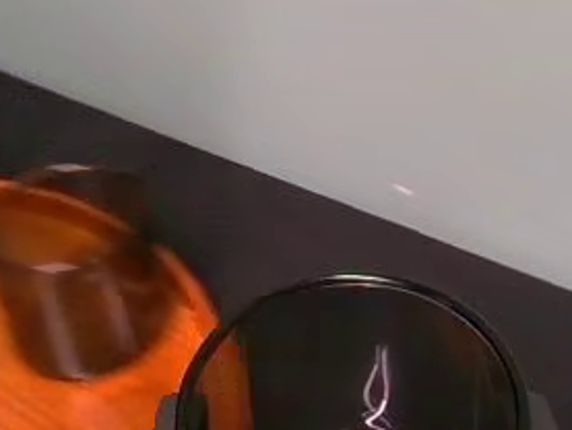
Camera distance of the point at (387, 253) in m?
Somewhere near 0.391 m.
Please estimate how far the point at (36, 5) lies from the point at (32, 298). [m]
About 0.278 m, straight-line.
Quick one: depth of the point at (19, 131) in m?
I'd say 0.509 m.
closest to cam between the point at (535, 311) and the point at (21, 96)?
That's the point at (535, 311).
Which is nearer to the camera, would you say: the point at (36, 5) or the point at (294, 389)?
The point at (294, 389) is closer.
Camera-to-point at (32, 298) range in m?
Roughly 0.308 m.
